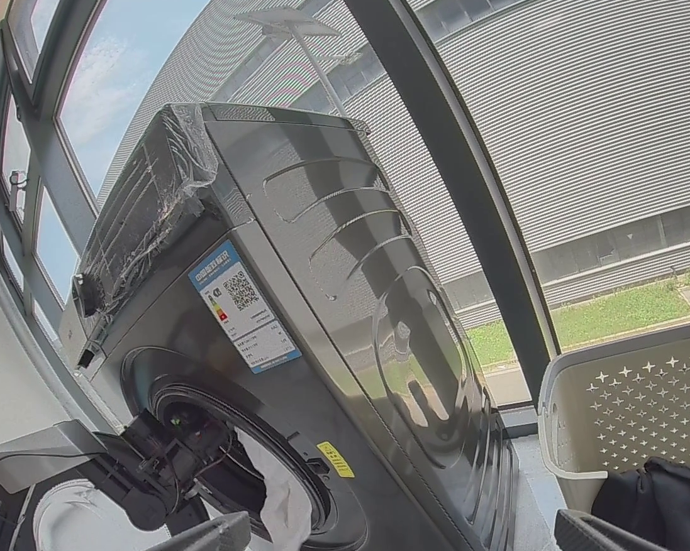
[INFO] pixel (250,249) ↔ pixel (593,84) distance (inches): 28
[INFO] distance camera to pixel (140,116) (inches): 42
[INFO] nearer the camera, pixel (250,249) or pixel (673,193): pixel (250,249)
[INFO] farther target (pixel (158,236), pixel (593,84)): pixel (593,84)
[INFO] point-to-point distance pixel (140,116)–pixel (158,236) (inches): 43
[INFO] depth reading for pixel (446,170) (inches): 23
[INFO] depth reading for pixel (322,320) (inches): 11
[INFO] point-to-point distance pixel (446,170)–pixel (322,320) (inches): 17
